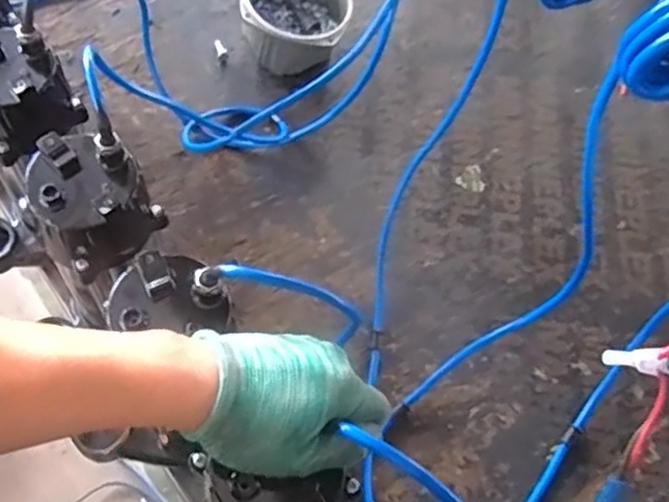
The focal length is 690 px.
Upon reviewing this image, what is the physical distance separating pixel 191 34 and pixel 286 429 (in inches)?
26.44

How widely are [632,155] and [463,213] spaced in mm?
229

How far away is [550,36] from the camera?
3.201 feet

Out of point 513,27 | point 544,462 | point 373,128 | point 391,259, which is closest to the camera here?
point 544,462

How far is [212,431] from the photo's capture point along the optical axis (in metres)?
0.375

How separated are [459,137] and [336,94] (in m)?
0.160

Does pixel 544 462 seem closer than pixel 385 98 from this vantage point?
Yes

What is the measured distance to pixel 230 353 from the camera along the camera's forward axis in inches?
15.69

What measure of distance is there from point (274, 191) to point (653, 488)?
498 millimetres

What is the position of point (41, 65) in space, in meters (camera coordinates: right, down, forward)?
(-0.243, -0.154, 0.555)

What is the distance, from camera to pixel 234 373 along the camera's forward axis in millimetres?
386

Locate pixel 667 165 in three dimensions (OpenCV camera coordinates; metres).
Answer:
(0.395, -0.100, 0.886)

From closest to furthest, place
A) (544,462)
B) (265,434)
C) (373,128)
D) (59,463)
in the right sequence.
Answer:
(265,434) → (544,462) → (373,128) → (59,463)

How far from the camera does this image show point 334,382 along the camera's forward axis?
39.5 centimetres

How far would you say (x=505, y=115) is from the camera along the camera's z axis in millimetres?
898

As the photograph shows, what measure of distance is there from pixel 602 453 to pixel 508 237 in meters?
0.251

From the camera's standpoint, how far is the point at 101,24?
0.898m

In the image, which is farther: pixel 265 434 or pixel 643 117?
pixel 643 117

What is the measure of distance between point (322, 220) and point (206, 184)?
0.145m

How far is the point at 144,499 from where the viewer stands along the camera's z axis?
135.7 centimetres

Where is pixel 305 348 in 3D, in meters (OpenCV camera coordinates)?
(-0.018, 0.059, 0.411)

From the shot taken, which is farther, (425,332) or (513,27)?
(513,27)

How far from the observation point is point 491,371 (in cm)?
72.1
